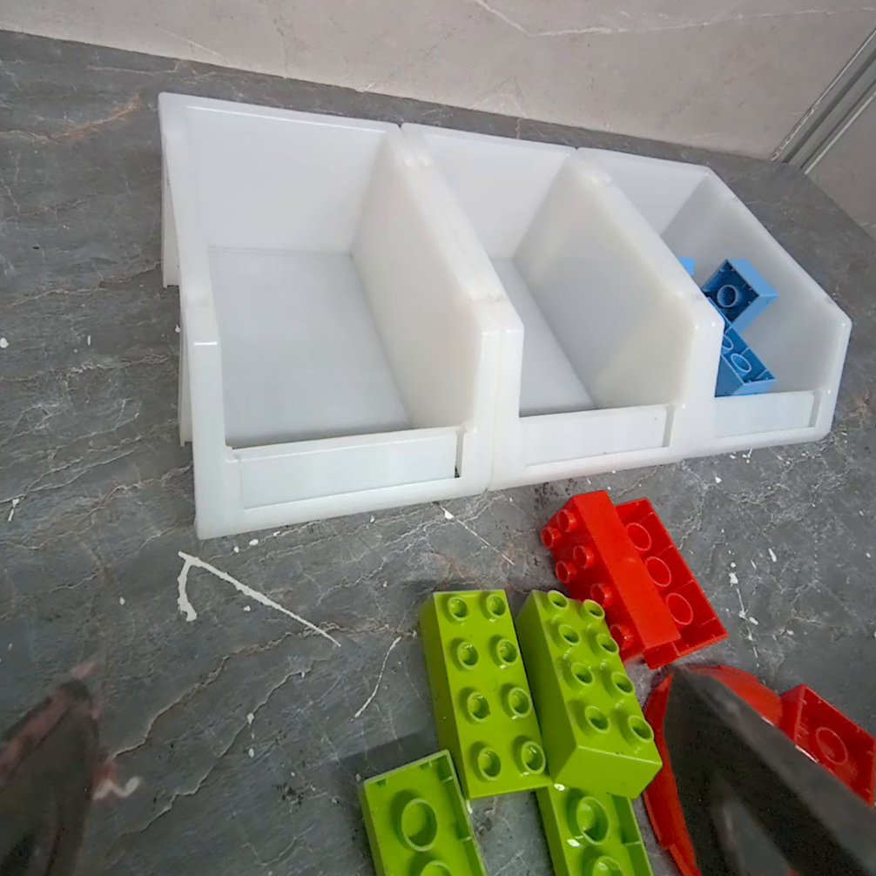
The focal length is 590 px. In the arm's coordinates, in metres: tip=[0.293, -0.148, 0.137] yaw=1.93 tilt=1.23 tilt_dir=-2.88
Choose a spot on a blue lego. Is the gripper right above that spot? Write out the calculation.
Blue lego: pixel (741, 375)
Spot straight below the gripper: (277, 848)
Gap right in the picture ≈ 0.237 m
Gap up in the picture ≈ 0.206 m
Picture right, in the arm's axes = (cos(yaw), sin(yaw)) = (cos(1.93), sin(1.93)) = (-0.352, 0.936)
Picture up, in the arm's axes = (-sin(yaw), cos(yaw)) = (-0.936, -0.352)
Move = gap right × picture right + gap up × picture up = 0.237 × (-0.352, 0.936) + 0.206 × (-0.936, -0.352) = (-0.276, 0.149) m
Target = tip + move = (0.293, -0.148) + (-0.276, 0.149) = (0.017, 0.001) m
Length of the move = √((-0.276)² + 0.149²) = 0.314 m
Lined up (within 0.02 m)? 0.314 ≥ 0.02, so no
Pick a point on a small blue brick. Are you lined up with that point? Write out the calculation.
Small blue brick: pixel (741, 295)
Spot straight below the gripper: (277, 848)
Gap right in the picture ≈ 0.246 m
Gap up in the picture ≈ 0.256 m
Picture right, in the arm's axes = (cos(yaw), sin(yaw)) = (cos(1.93), sin(1.93)) = (-0.352, 0.936)
Picture up, in the arm's axes = (-sin(yaw), cos(yaw)) = (-0.936, -0.352)
Move = gap right × picture right + gap up × picture up = 0.246 × (-0.352, 0.936) + 0.256 × (-0.936, -0.352) = (-0.326, 0.140) m
Target = tip + move = (0.293, -0.148) + (-0.326, 0.140) = (-0.033, -0.008) m
Length of the move = √((-0.326)² + 0.140²) = 0.355 m
Lined up (within 0.02 m)? 0.355 ≥ 0.02, so no
